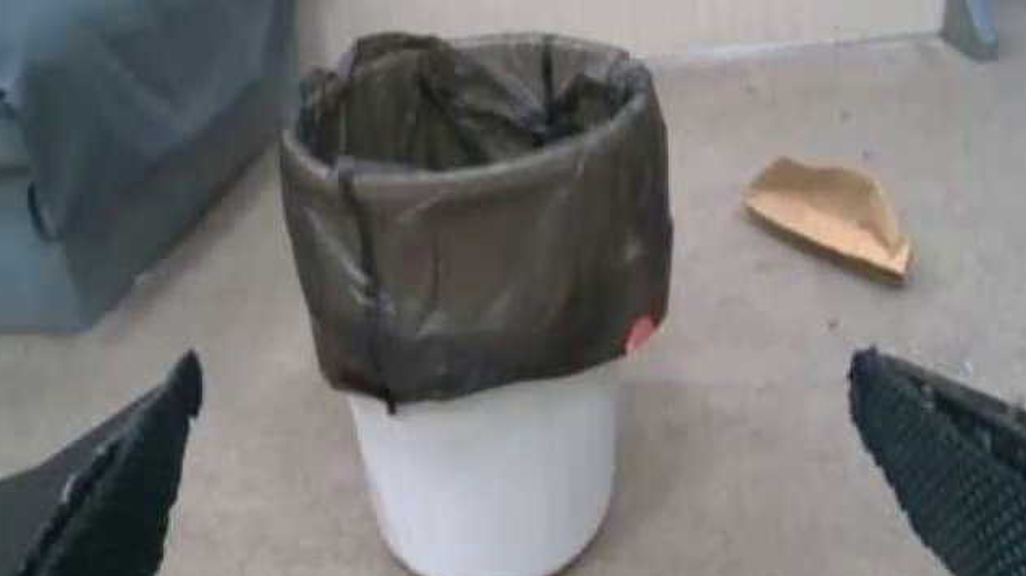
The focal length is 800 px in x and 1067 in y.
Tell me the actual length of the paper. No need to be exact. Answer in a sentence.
The overall length of the paper works out to 19cm.
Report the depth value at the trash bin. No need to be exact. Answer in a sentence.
From where the picture was taken, the trash bin is about 47cm away.
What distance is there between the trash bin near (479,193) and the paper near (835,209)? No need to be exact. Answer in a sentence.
Measured point to point, the trash bin near (479,193) and the paper near (835,209) are 62cm apart.
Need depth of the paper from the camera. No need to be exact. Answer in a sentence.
The paper appears at a camera distance of 92cm.
